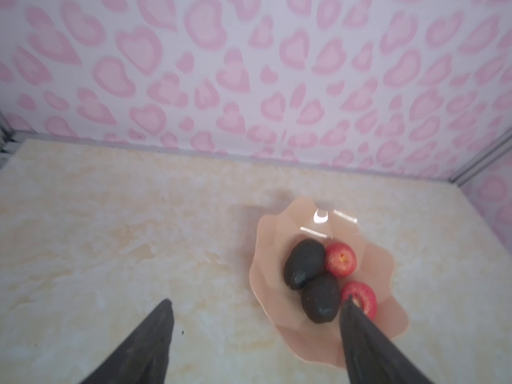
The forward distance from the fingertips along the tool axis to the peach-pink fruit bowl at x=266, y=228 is 24.4 centimeters.
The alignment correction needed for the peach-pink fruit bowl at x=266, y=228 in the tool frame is 2.3 centimeters to the right and 14.2 centimeters down.
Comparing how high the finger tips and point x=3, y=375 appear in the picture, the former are higher.
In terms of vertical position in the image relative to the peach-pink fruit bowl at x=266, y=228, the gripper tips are further down.
